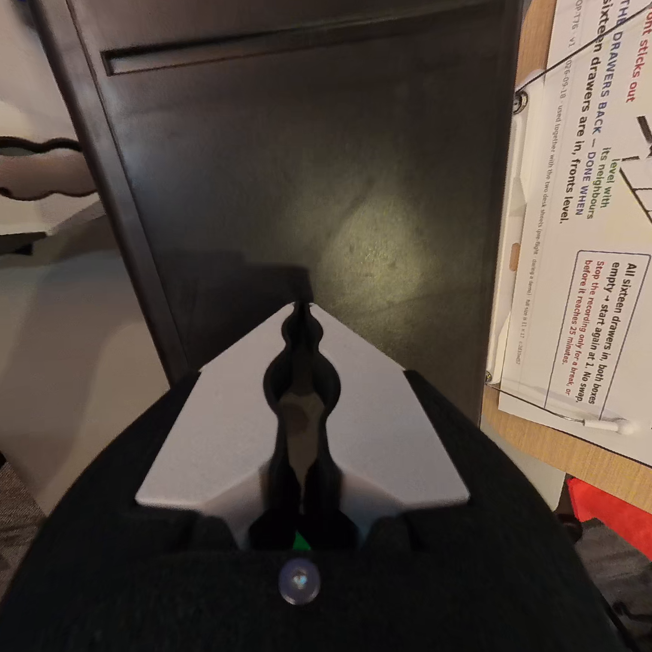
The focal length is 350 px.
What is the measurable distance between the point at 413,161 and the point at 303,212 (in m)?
0.047

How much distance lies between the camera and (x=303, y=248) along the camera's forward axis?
14.4 centimetres

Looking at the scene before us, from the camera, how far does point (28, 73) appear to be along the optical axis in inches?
10.54

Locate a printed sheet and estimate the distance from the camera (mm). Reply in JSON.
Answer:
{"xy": [629, 197], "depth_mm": 206}

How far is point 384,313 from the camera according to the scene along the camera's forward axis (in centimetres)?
16.2

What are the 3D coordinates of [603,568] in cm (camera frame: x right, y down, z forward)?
(149.2, 132.1, 190.7)

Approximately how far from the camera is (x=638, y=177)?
7.92 inches

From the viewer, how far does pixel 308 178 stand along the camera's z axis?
135mm

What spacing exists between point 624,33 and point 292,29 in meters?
0.179

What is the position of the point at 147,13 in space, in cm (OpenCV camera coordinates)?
(-5.6, -9.6, 10.8)

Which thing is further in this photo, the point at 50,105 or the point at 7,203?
the point at 50,105

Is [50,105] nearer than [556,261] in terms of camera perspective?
No

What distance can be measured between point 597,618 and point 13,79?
0.429m

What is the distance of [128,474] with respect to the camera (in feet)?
0.213

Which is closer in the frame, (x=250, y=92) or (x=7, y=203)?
(x=250, y=92)

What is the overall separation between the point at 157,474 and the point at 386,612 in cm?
4.7

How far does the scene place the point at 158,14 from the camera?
4.29 inches

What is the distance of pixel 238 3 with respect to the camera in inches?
4.41
